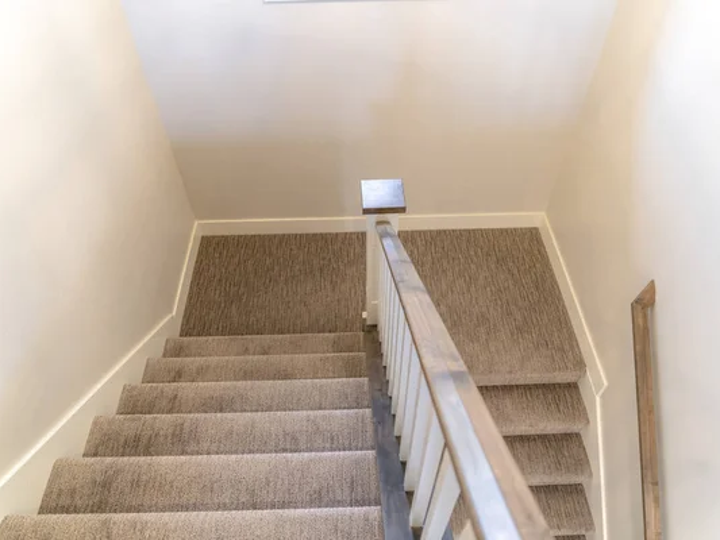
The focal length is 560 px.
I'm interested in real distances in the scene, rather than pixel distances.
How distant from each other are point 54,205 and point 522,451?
7.38 ft

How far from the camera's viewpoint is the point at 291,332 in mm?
3104

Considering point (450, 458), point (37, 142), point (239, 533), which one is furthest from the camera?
point (37, 142)

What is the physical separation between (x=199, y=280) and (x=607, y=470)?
93.2 inches

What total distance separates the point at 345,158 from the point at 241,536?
2.16 m

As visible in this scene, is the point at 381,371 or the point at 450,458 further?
the point at 381,371

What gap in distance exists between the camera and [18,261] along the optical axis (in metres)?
1.57

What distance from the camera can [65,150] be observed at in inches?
71.5

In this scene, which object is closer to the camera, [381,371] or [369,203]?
[369,203]

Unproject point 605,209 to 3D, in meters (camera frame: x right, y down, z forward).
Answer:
(1.12, -0.27, 2.54)

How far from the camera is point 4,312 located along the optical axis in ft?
4.98

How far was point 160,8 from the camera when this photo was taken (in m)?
2.40

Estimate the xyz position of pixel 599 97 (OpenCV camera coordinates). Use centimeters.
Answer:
(113, -81, 265)

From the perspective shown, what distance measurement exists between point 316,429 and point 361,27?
5.77 ft

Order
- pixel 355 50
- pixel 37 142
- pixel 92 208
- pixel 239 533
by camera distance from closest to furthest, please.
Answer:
pixel 239 533, pixel 37 142, pixel 92 208, pixel 355 50

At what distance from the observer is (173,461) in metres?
1.59

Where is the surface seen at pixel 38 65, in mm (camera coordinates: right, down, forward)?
(-958, -610, 1668)

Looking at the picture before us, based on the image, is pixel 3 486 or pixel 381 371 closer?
pixel 3 486

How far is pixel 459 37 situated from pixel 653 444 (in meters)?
1.88

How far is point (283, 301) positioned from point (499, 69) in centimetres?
169

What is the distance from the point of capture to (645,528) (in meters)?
1.99

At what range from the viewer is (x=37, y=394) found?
1.68 m

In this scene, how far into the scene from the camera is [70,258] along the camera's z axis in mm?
1864
